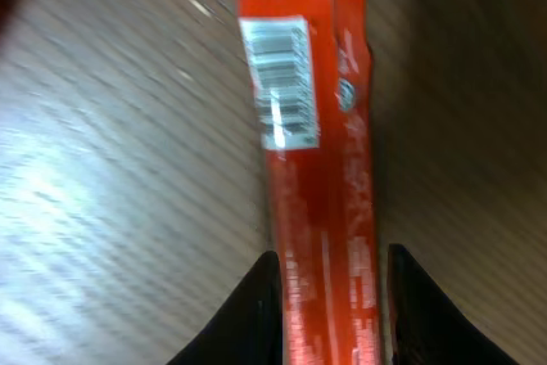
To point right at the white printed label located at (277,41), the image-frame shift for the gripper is up.
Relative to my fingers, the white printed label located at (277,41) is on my left.
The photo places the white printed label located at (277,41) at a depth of 9.8 centimeters.
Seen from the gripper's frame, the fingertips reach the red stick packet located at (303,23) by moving 0.5 centimeters left, 5.3 centimeters up and 2.8 centimeters forward.
